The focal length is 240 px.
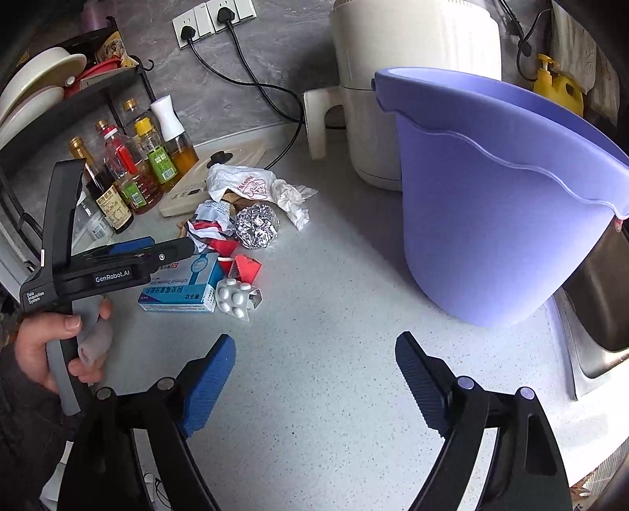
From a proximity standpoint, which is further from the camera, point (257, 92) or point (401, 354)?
point (257, 92)

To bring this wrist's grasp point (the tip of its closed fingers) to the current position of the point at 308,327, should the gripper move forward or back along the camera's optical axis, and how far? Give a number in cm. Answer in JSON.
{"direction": "forward", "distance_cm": 6.8}

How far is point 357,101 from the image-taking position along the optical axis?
8.50 inches

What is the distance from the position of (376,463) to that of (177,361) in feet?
0.636

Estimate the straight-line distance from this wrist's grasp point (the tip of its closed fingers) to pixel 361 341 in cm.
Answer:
6.5

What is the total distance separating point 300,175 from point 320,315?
0.810ft

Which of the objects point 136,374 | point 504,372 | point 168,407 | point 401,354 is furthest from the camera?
point 136,374

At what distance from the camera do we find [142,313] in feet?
0.793

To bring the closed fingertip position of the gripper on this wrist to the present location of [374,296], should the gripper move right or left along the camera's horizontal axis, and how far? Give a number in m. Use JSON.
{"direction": "right", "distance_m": 0.050}

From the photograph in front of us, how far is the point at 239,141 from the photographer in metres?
0.465

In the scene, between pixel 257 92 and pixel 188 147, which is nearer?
pixel 257 92

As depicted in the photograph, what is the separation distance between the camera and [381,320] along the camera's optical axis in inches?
7.38

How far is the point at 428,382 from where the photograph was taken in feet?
0.243

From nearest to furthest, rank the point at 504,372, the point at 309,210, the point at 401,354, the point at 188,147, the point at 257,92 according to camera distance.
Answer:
the point at 401,354 → the point at 504,372 → the point at 309,210 → the point at 257,92 → the point at 188,147

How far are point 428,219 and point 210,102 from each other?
519 mm

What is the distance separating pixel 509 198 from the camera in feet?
0.229

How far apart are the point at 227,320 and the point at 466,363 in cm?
21.1

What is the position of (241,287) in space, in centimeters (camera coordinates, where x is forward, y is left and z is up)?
(20.7, 6.4, -1.6)

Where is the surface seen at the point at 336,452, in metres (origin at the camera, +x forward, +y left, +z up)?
(0.130, -0.015, -0.125)

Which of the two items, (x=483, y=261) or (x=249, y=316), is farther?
(x=249, y=316)

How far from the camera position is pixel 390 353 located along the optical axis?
0.554 feet

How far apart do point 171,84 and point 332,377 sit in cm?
62.7

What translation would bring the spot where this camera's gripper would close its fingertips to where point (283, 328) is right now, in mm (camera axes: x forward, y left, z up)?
(71, 27, -14)

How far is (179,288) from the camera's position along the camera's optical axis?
0.224 meters

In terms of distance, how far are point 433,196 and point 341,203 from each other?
7.40 inches

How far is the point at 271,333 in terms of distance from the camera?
0.654ft

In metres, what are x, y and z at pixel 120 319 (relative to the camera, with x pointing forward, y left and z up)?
(0.243, 0.262, -0.067)
